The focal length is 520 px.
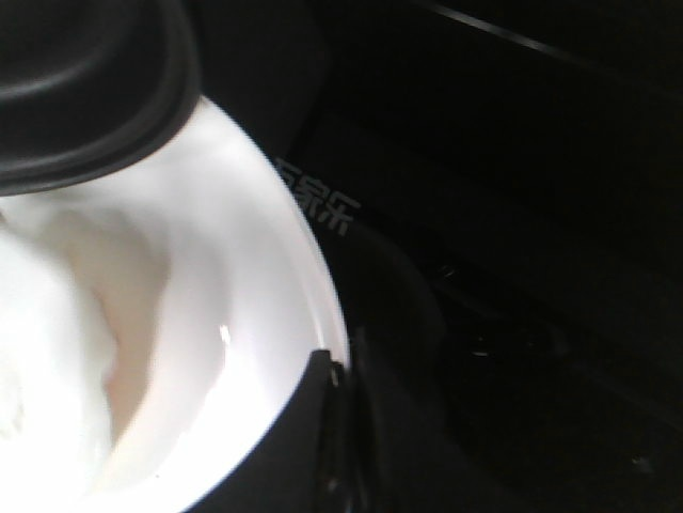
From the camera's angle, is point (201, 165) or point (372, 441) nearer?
point (372, 441)

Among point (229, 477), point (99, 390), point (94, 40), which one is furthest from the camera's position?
point (99, 390)

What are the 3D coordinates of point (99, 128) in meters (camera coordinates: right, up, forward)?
(-0.066, 0.032, 0.146)

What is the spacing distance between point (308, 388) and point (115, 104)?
0.10m

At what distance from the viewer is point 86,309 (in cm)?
16.8

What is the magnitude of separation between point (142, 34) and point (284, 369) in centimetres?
9.8

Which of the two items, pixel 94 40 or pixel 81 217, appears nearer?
pixel 94 40

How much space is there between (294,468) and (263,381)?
8.0 centimetres

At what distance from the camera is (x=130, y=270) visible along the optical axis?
169 millimetres

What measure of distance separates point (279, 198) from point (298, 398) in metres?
0.07

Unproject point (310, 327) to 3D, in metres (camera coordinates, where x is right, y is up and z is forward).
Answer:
(-0.007, -0.022, 0.140)

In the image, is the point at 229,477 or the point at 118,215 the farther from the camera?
the point at 118,215

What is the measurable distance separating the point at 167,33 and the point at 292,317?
8.4 centimetres

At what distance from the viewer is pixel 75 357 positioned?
166 mm

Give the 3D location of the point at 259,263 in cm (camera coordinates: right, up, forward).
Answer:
(-2.2, -0.5, 14.9)

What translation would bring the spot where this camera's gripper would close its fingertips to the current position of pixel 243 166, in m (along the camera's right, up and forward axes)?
(-0.029, 0.054, 0.030)

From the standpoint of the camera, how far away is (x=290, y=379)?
14.3 cm

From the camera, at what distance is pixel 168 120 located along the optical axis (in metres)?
0.15

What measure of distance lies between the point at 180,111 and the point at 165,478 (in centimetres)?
10.6

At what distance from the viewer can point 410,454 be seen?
2.87 inches

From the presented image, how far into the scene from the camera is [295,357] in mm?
142

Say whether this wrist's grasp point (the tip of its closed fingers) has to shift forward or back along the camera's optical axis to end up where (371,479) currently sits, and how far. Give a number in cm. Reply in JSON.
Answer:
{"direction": "back", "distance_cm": 4.2}

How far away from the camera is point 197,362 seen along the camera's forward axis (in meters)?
0.16

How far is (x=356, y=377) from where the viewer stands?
0.10 meters

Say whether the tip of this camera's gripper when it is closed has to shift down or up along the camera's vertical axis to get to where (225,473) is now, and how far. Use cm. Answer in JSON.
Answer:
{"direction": "down", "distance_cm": 3.2}

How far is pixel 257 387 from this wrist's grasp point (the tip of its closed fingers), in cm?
4.2

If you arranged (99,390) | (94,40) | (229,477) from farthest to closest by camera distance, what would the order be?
1. (99,390)
2. (94,40)
3. (229,477)
